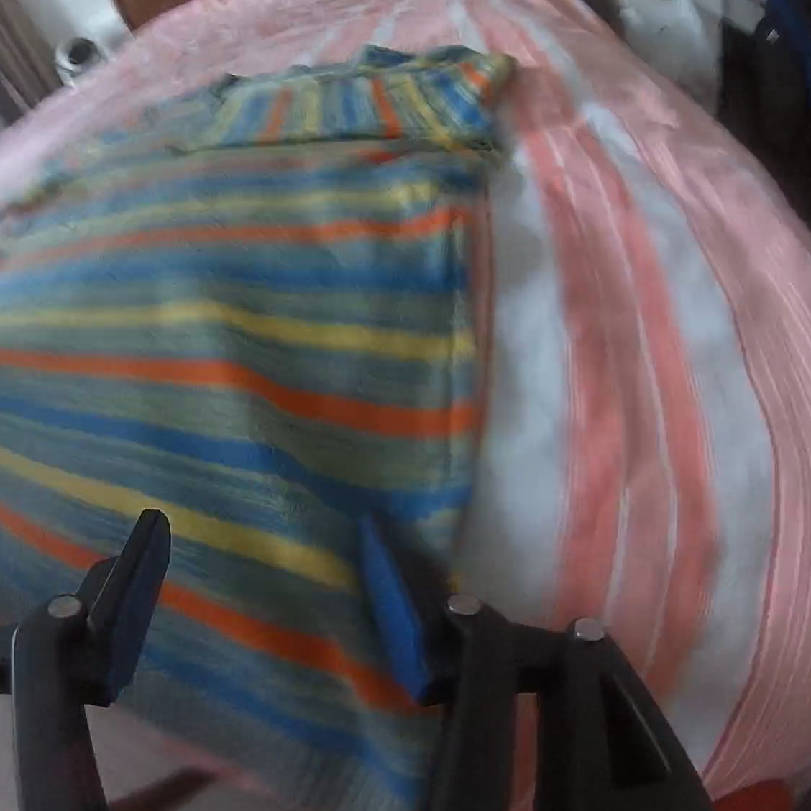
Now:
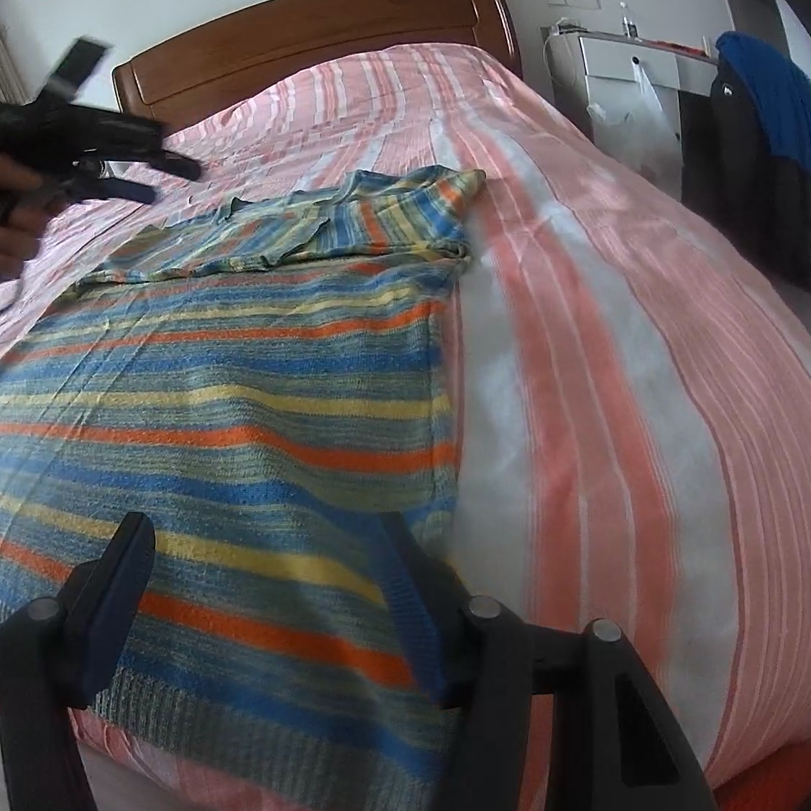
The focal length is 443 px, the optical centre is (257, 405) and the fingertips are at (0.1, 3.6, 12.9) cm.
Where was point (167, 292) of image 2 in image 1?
[146, 182]
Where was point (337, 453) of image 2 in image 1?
[332, 401]
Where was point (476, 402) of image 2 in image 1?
[506, 349]
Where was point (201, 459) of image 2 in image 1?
[172, 402]
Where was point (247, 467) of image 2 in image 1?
[225, 416]
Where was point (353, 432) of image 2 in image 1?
[352, 372]
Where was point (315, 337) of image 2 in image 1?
[312, 240]
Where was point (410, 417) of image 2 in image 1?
[425, 357]
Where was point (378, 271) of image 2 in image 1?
[390, 159]
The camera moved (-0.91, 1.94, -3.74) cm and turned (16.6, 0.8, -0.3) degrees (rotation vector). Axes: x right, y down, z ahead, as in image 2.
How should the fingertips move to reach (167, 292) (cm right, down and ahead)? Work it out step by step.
Match in image 1: (146, 182)
Lens distortion: too large to triangulate
Depth ≈ 34.7 cm
Right of the camera ≈ -7.4 cm
Down from the camera ≈ -9.2 cm
Offset = (right, down, depth) - fingertips = (-7.4, -9.2, 34.7) - (0.1, 3.6, 12.9) = (-7.5, -12.8, 21.8) cm
If I closed now, would that point be between the fingertips? no
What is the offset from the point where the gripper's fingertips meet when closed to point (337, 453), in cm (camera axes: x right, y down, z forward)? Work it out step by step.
Match in image 1: (332, 401)
Lens distortion: small
With the camera's turn undone = (332, 401) rotated by (-16.6, -0.8, 0.3) degrees = (328, 533)
Shift in y = 533 - 453 = 80 px
Pixels from centre = 533 - 405 = 128 px
Depth = (focal length × move down - pixels from centre × move ahead) / shift = (443 × 1.94 - 128 × (-3.74)) / 80 = (859.42 - (-478.72)) / 80 = 1338.14 / 80 = 16.7 cm
Right of the camera = (x - centre x) × depth / focal length = (337 - 257) × 16.7 / 443 = 3.0 cm
Down from the camera = (y - centre y) × depth / focal length = (453 - 405) × 16.7 / 443 = 1.8 cm
Offset = (right, down, depth) - fingertips = (3.0, 1.8, 16.7) - (0.1, 3.6, 12.9) = (2.9, -1.8, 3.8) cm
If I closed now, would that point be between the fingertips? no
